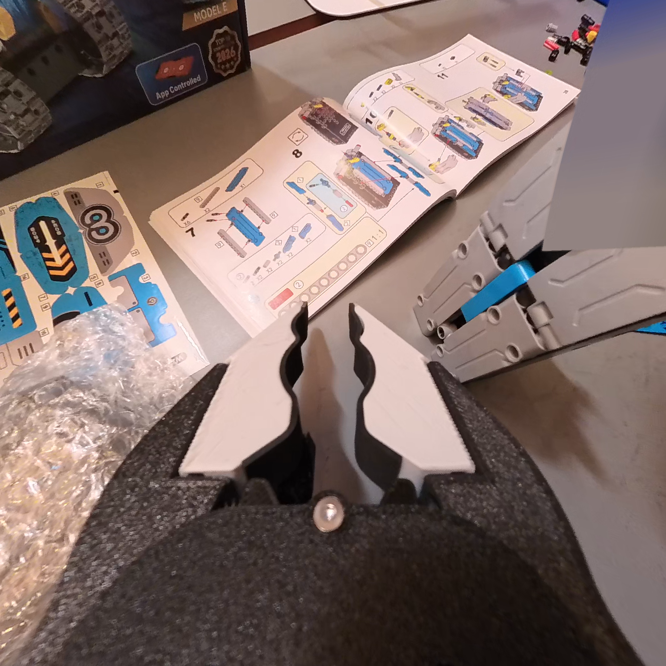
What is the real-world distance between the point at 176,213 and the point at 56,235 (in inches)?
2.94

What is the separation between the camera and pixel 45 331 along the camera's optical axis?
0.158 metres

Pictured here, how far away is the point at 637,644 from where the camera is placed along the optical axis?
12.6 centimetres

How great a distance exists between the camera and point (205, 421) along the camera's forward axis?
0.073 metres

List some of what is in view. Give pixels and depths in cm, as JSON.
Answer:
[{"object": "sticker sheet", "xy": [72, 245], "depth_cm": 17.8}]

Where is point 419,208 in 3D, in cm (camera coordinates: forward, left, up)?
(18.2, -5.7, 8.1)

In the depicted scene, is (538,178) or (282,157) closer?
(538,178)

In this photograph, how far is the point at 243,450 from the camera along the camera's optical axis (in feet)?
0.219

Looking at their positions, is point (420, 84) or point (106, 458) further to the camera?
point (420, 84)

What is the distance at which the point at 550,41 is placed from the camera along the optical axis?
292 millimetres

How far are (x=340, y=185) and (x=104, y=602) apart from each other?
0.688 feet

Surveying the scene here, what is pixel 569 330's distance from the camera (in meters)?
0.085

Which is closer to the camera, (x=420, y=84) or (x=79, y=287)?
(x=79, y=287)

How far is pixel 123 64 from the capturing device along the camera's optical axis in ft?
0.624

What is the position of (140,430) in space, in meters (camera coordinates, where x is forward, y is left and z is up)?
(0.114, 0.078, -0.040)

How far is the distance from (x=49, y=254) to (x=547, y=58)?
475mm

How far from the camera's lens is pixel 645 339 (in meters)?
0.181

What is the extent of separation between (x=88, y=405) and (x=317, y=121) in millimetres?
223
